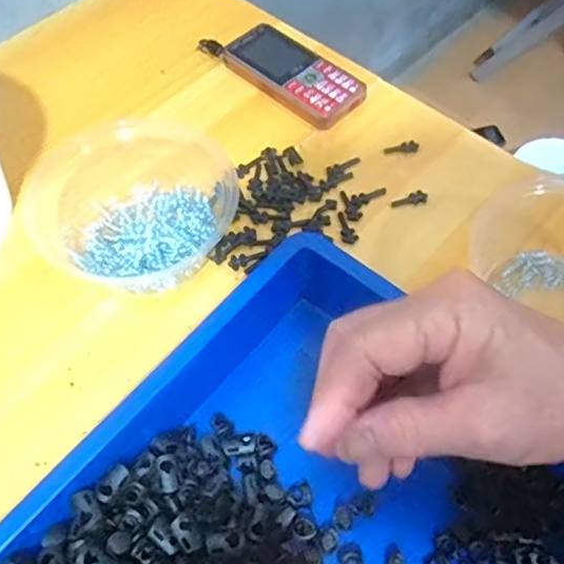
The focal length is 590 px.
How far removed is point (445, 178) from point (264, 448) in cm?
26.1

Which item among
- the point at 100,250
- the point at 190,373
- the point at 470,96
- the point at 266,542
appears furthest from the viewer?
the point at 470,96

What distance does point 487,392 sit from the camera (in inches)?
8.72

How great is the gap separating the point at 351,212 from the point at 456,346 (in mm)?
240

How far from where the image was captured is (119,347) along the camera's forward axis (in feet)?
1.288

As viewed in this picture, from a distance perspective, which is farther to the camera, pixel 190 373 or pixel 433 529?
pixel 190 373

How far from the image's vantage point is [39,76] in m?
0.537

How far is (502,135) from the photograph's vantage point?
1210 millimetres

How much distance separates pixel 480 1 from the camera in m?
1.319

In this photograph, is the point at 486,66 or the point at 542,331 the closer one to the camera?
the point at 542,331

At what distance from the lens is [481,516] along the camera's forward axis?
0.329 m

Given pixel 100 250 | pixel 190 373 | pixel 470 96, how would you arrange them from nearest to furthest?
pixel 190 373 → pixel 100 250 → pixel 470 96

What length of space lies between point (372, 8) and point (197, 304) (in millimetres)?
848

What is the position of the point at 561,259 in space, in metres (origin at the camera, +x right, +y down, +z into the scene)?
(0.199, -0.016, 0.419)

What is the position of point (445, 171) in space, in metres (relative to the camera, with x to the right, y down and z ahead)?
(0.133, -0.090, 0.478)

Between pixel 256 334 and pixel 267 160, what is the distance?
17.0 centimetres

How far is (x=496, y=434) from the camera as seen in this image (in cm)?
22.2

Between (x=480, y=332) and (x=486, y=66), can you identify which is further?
(x=486, y=66)

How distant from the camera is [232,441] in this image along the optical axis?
35.0 cm

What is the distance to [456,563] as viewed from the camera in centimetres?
32.0

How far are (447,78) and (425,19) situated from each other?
135 millimetres

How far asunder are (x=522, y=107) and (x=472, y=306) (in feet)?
3.928

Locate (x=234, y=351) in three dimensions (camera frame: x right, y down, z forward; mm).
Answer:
(-30, 44, 372)
